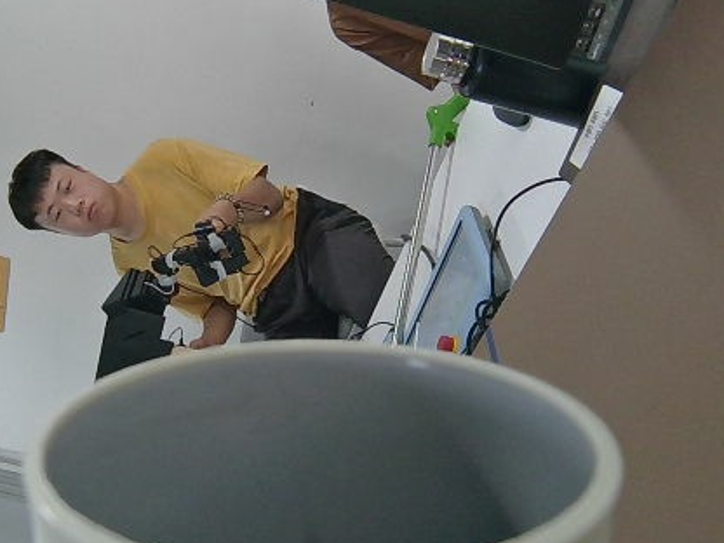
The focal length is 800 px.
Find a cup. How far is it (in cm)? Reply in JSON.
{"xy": [321, 475], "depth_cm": 15.6}
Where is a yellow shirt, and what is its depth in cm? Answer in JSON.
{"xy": [180, 194], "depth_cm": 210.2}
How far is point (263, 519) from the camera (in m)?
0.157
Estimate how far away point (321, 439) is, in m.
0.155
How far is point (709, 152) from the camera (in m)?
0.545
